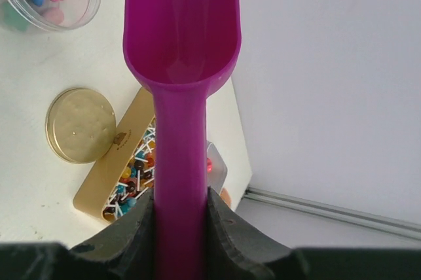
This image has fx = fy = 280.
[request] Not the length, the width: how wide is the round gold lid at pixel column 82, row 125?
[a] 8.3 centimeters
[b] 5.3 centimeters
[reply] [a] 8.3 centimeters
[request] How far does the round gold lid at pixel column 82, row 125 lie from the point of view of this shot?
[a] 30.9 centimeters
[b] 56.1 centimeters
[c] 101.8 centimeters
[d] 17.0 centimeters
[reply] [a] 30.9 centimeters
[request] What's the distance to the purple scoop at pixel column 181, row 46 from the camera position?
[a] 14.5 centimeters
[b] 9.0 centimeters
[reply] [a] 14.5 centimeters
